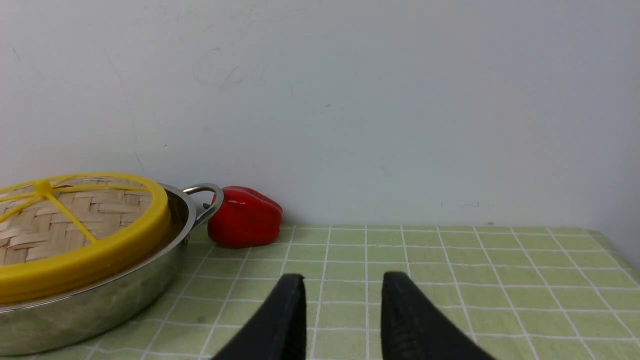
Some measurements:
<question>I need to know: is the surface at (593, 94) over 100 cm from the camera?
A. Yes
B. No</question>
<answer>B</answer>
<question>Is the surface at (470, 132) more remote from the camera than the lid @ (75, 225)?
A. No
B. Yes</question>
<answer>B</answer>
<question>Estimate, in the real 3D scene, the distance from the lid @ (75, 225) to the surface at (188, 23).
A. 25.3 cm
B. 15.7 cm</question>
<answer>A</answer>
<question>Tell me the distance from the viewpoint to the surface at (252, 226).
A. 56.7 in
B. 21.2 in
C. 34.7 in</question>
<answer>B</answer>
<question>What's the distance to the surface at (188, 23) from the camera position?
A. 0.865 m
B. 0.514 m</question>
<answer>B</answer>
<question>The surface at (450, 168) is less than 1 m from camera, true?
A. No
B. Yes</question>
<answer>B</answer>
